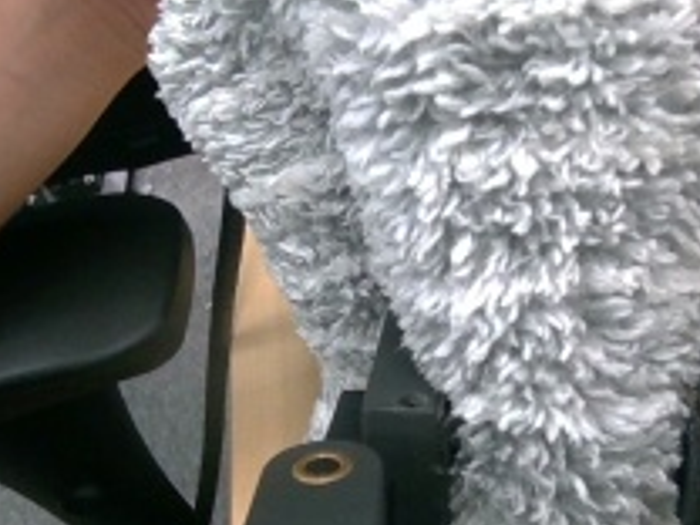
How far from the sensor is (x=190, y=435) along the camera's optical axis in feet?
3.761

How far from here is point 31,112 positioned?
0.867 feet

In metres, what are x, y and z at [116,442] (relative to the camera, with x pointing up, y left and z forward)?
(-0.091, 0.114, 0.386)

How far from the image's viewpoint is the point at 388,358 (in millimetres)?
86

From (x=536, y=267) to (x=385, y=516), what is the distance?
0.029m

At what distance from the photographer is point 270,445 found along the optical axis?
35.1cm

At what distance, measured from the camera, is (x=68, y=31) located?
0.830ft

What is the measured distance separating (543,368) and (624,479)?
0.015 meters

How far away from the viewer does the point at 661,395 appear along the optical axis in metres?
0.074

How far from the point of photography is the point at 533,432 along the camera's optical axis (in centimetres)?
7.4

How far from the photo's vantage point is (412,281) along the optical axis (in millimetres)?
79

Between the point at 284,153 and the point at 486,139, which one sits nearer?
the point at 486,139

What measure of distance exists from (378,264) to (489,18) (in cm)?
2.9

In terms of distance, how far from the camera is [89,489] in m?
0.396

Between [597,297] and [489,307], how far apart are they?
0.011m

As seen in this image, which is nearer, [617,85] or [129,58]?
[617,85]

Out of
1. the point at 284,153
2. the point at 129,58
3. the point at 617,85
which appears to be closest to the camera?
the point at 617,85

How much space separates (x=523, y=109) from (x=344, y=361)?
0.162ft

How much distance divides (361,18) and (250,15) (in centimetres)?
1.8

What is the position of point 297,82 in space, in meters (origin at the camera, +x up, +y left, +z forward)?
(0.021, 0.006, 0.091)

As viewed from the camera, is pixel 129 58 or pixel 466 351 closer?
pixel 466 351

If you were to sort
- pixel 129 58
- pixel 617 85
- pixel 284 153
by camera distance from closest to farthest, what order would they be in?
pixel 617 85
pixel 284 153
pixel 129 58

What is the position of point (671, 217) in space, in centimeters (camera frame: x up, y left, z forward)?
(0.5, -3.3, 7.2)
